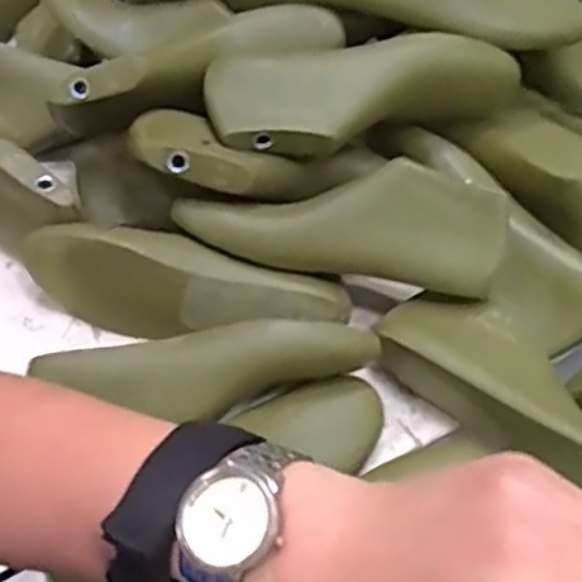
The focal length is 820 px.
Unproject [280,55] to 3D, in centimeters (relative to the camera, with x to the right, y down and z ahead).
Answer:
(-0.9, -19.4, 66.9)

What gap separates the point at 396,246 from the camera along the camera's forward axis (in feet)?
2.062

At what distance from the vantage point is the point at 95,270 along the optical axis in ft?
2.037

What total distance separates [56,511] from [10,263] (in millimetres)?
425

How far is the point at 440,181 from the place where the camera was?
61.5cm

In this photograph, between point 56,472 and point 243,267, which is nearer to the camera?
point 56,472

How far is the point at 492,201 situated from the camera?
0.627 m

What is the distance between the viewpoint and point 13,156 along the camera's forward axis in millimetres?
641

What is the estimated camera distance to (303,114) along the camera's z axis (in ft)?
2.099

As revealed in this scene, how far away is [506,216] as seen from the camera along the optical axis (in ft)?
2.061

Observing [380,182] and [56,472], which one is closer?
[56,472]

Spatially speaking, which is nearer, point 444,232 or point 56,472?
point 56,472

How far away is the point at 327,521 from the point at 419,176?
419 mm

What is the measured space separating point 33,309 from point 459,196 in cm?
35.0

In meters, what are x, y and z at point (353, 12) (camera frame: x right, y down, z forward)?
(0.053, -0.239, 0.701)

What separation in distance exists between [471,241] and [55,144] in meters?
0.393

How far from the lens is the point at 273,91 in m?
0.640

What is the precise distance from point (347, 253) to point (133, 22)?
1.024 feet

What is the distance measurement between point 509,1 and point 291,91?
0.202m

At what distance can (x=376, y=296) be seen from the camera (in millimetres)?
687

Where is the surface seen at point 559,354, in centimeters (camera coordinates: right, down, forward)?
(21.1, 5.0, 66.3)
